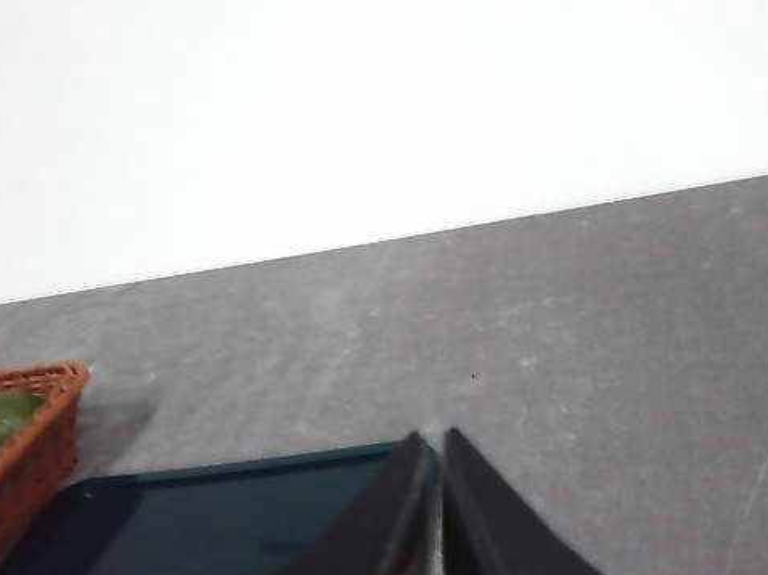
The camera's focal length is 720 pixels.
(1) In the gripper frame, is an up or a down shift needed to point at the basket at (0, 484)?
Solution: down
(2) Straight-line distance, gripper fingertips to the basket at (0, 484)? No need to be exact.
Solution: about 0.43 m
